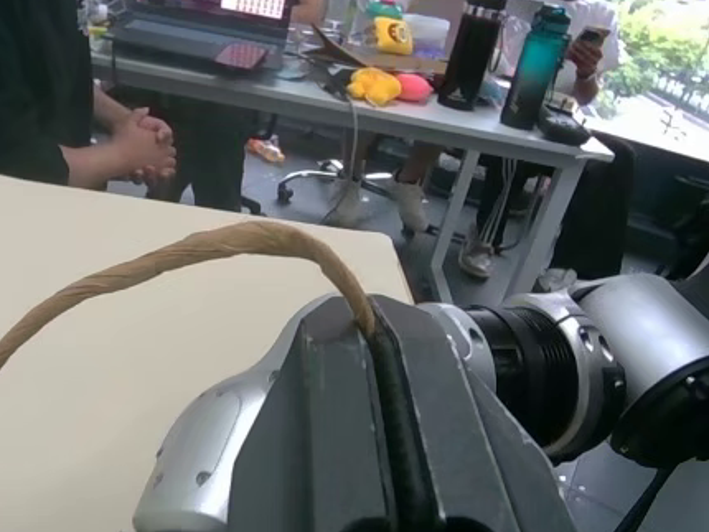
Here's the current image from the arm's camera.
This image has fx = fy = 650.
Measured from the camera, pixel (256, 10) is 107 centimetres away.
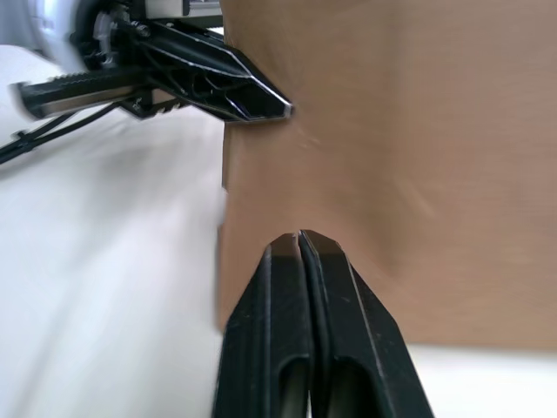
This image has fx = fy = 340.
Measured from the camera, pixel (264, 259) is 7 centimetres away.
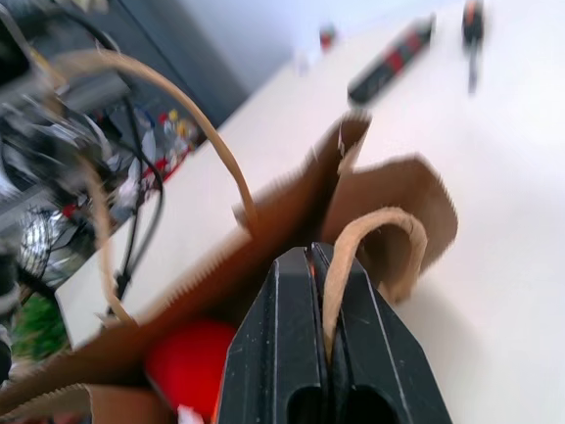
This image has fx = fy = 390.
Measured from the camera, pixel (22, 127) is 20 centimetres away.
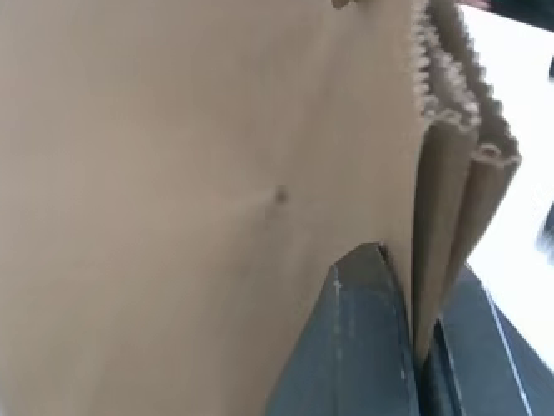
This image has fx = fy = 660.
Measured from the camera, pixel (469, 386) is 6 centimetres away.
